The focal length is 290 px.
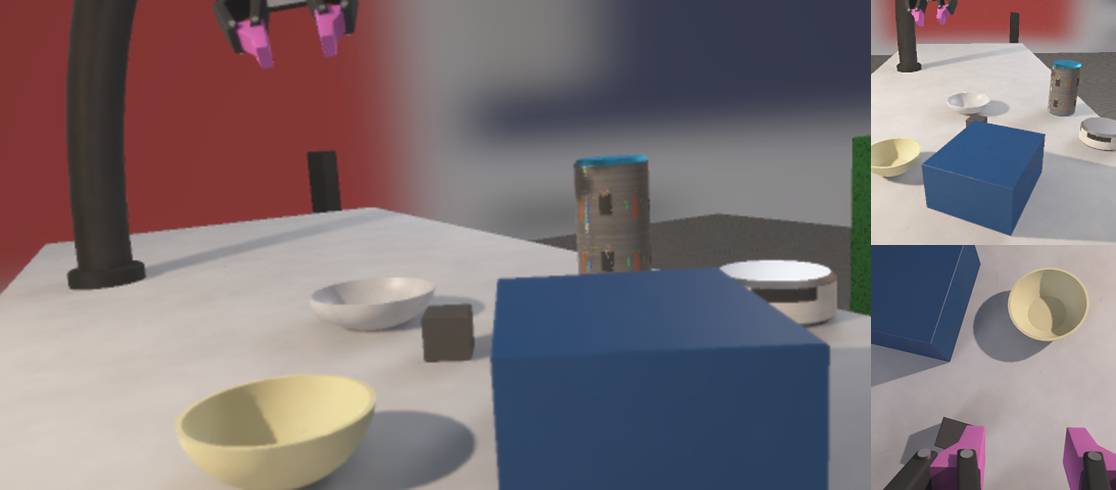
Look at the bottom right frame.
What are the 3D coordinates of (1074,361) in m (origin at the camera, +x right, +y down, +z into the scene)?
(0.098, -0.007, 0.350)

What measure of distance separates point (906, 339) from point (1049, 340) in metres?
0.158

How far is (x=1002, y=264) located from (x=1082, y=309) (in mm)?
131

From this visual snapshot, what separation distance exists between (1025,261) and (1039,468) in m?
0.269

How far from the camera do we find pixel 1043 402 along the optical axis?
0.343 metres

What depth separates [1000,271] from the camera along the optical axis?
0.396m

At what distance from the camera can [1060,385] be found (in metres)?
0.345

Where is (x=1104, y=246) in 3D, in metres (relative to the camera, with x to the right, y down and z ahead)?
(0.148, -0.162, 0.384)

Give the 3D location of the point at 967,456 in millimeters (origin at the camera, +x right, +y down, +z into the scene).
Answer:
(-9, 31, 100)

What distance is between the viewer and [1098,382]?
0.340 m

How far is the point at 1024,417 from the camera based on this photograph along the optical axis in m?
0.342

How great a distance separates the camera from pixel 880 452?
356 millimetres

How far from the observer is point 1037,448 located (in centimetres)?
33.1

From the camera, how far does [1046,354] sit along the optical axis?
1.172 feet

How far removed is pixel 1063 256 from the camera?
38.9 cm
